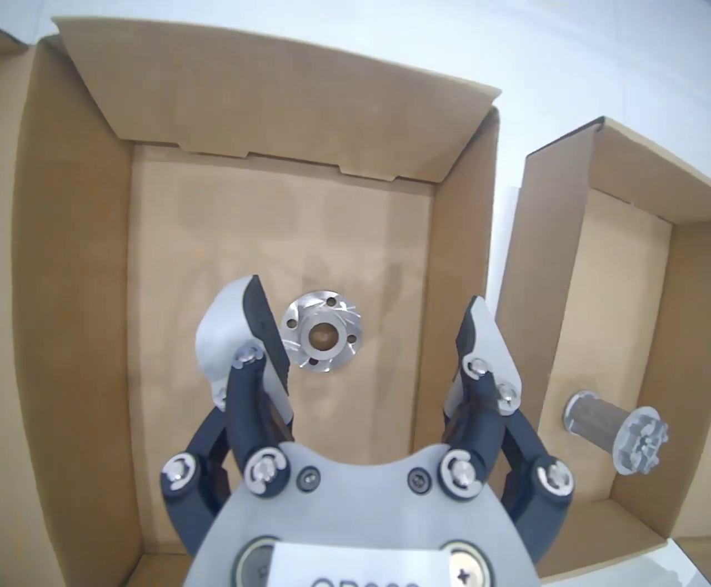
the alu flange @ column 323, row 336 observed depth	0.189 m
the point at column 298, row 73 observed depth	0.122 m
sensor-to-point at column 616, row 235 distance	0.226 m
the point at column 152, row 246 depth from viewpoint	0.169 m
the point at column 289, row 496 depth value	0.057 m
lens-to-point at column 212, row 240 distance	0.176 m
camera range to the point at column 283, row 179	0.182 m
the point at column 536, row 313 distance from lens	0.187 m
